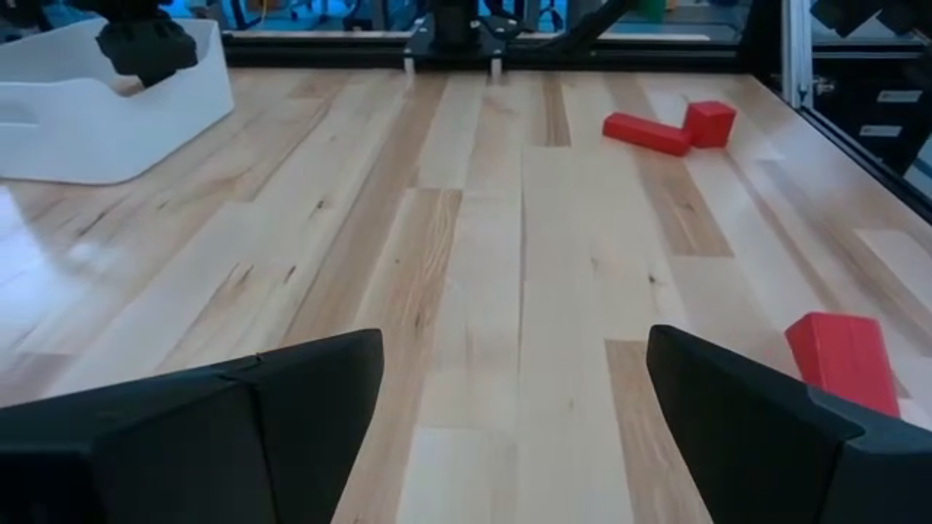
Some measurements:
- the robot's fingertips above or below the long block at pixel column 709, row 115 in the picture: Below.
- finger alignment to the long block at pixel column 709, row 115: Right by 19 cm, then up by 4 cm.
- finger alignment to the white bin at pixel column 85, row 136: Left by 29 cm, then up by 3 cm.
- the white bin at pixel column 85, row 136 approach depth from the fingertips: 26 cm.
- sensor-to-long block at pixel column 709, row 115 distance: 39 cm.
